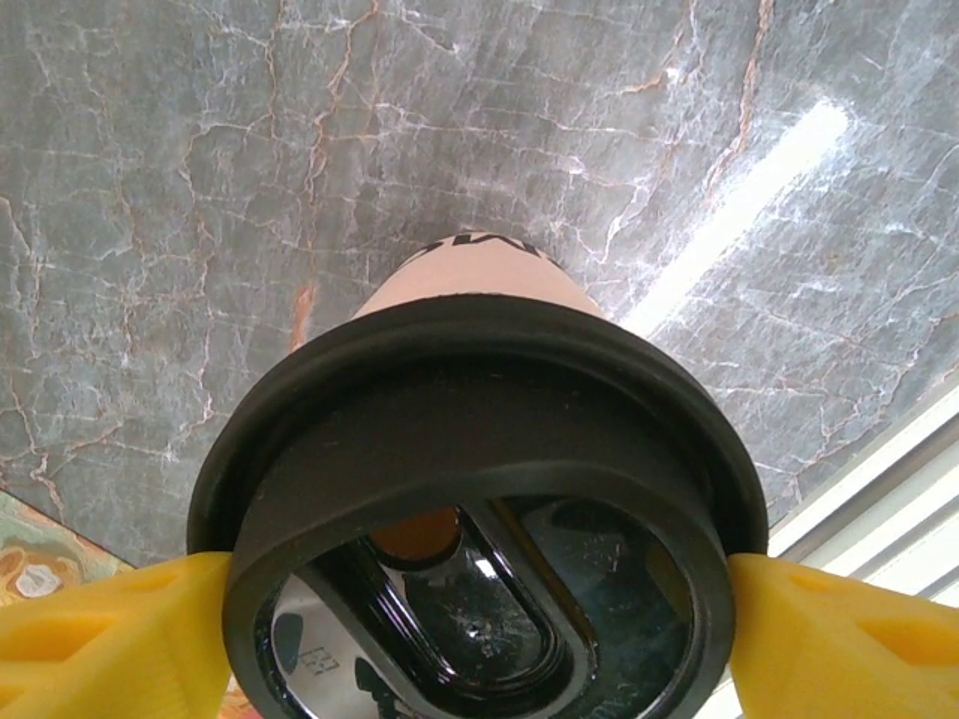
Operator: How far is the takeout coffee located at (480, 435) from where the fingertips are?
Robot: around 3.7cm
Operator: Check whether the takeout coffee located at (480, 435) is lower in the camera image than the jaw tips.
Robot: no
